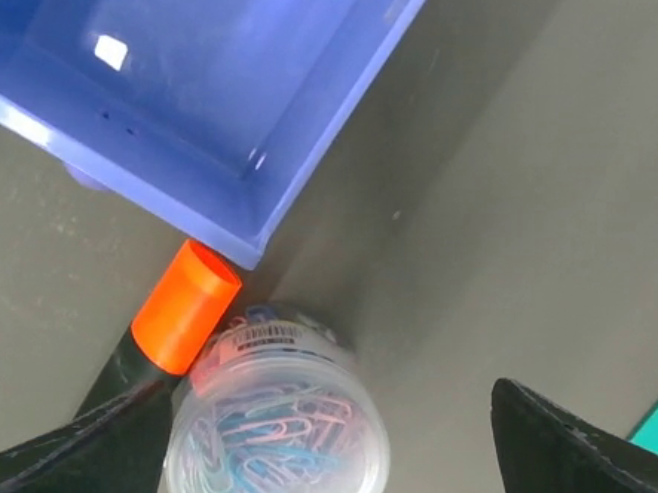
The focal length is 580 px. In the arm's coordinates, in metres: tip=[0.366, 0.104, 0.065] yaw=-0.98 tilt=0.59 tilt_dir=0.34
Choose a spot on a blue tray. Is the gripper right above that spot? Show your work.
Blue tray: at (190, 79)
Spot straight below the gripper: (326, 381)
Error right in the image ≈ -0.033 m
Error up in the image ≈ 0.077 m
Image right, in the arm's axes = (cos(yaw), sin(yaw)) = (cos(-0.98), sin(-0.98)) = (0.557, -0.830)
Image up, in the arm's axes = (-sin(yaw), cos(yaw)) = (0.830, 0.557)
Move = error right · image right + error up · image up = -0.033 · (0.557, -0.830) + 0.077 · (0.830, 0.557) = (0.046, 0.070) m
Goal = tip + move = (0.366, 0.104) + (0.046, 0.070) = (0.412, 0.174) m
Length of the move = √(0.046² + 0.070²) = 0.084 m
Lined up (within 0.02 m)? 0.084 ≥ 0.02, so no
